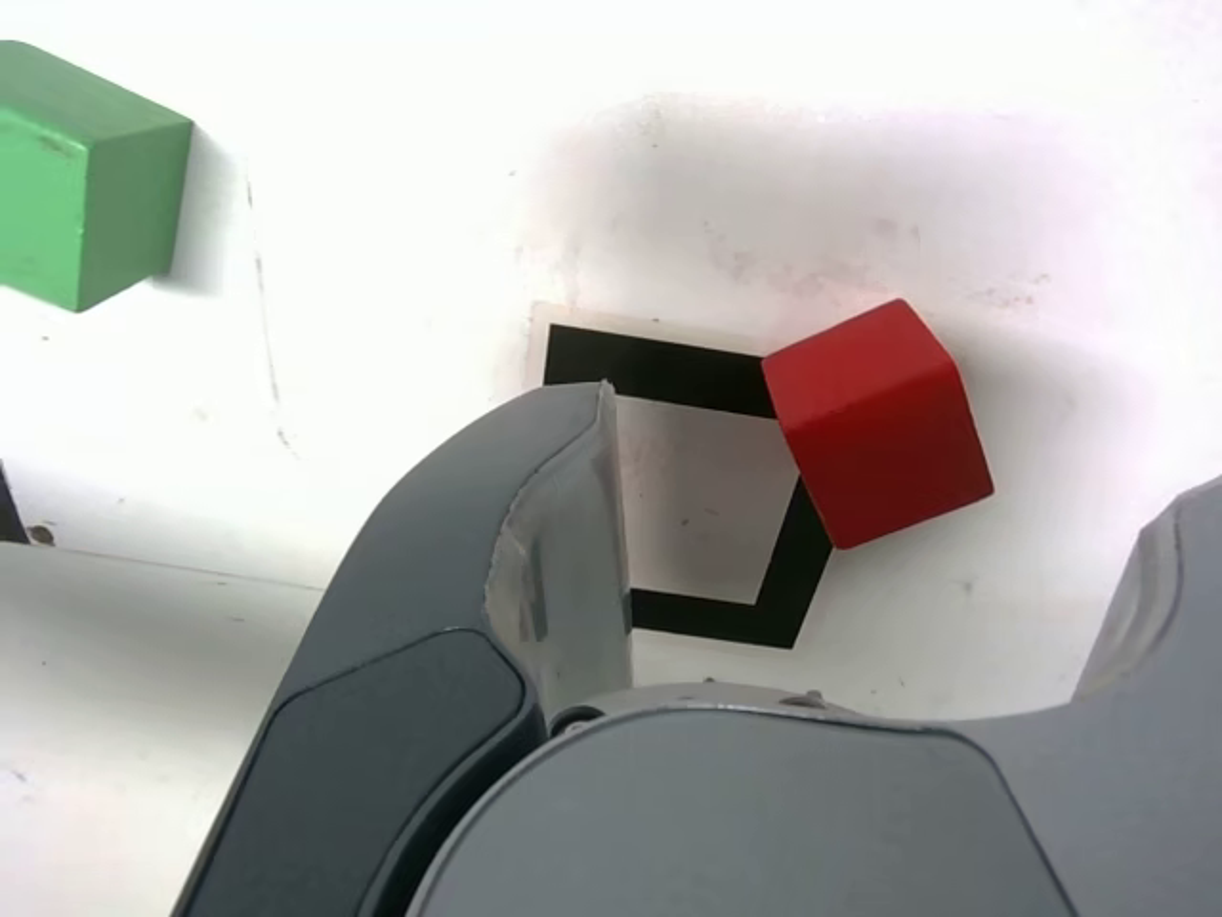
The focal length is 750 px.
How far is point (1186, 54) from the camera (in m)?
0.163
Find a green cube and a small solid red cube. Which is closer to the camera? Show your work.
Green cube: pixel (90, 151), depth: about 14.9 cm
Small solid red cube: pixel (867, 392), depth: about 16.9 cm
Depths: 14.9 < 16.9
Answer: green cube
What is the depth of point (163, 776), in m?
0.321
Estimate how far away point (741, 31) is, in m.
0.165
